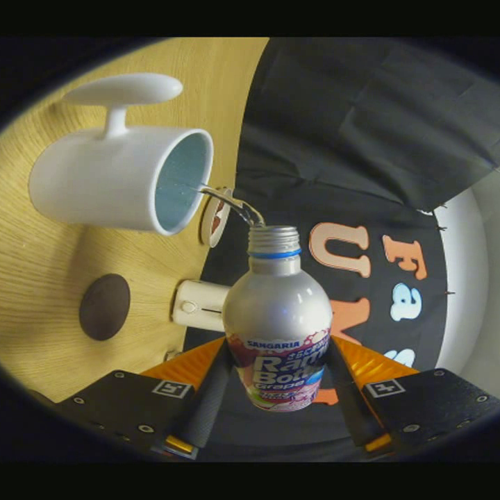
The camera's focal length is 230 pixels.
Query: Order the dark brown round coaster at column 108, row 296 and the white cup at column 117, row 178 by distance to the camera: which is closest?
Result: The white cup sits closer.
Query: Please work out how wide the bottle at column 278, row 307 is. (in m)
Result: Approximately 0.058 m.
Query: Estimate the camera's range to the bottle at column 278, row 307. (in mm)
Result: It's roughly 105 mm from the lens.
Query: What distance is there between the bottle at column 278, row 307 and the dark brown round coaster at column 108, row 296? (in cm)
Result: Around 20.1 cm.
